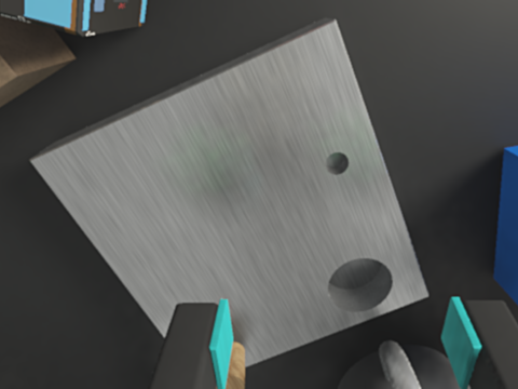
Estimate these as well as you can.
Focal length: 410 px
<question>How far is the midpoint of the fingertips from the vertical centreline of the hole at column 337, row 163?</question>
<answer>roughly 3.1 centimetres</answer>
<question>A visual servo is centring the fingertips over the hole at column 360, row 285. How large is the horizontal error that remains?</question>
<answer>roughly 3.3 centimetres</answer>
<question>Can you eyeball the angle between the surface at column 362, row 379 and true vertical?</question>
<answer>roughly 10 degrees</answer>
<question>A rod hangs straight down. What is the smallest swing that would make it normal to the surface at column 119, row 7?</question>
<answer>roughly 90 degrees</answer>
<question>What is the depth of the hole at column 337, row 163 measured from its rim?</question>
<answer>roughly 0.8 centimetres</answer>
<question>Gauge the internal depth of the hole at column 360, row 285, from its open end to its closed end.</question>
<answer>roughly 1.6 centimetres</answer>
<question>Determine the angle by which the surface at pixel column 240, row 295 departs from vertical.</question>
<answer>roughly 90 degrees</answer>
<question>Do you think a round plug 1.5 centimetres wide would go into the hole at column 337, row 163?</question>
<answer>no</answer>
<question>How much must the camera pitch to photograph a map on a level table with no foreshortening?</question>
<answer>roughly 25 degrees</answer>
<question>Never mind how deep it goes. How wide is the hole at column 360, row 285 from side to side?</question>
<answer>roughly 2.8 centimetres</answer>
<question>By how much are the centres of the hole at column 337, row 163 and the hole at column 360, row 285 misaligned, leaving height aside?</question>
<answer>roughly 5.7 centimetres</answer>
